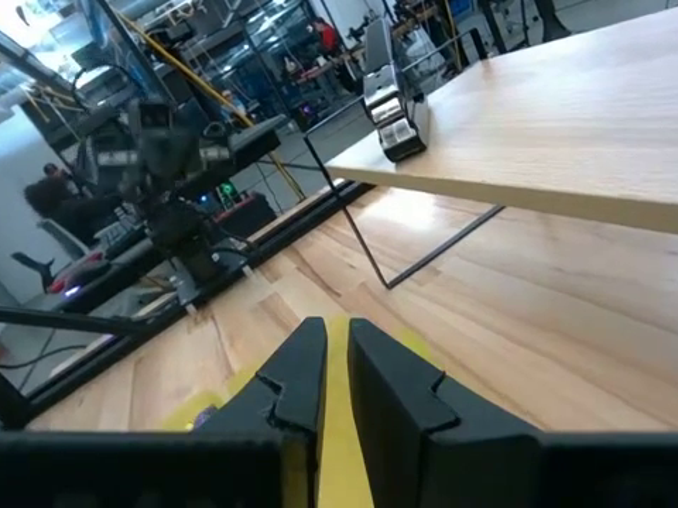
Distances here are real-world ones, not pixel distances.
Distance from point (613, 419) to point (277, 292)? My estimate is 419 mm.
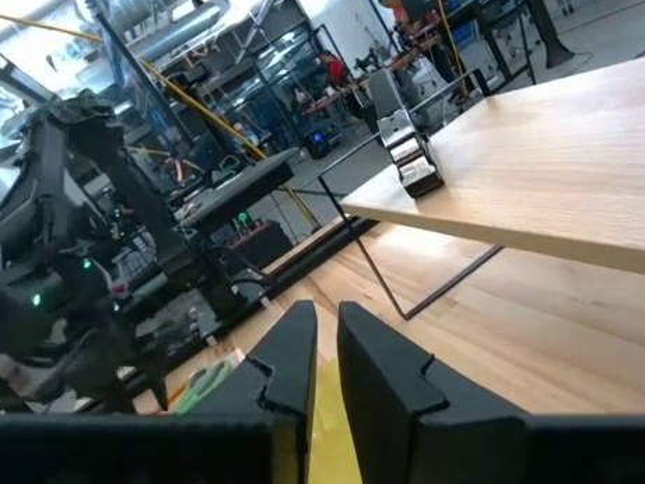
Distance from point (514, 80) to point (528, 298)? My estimate is 4202 mm.
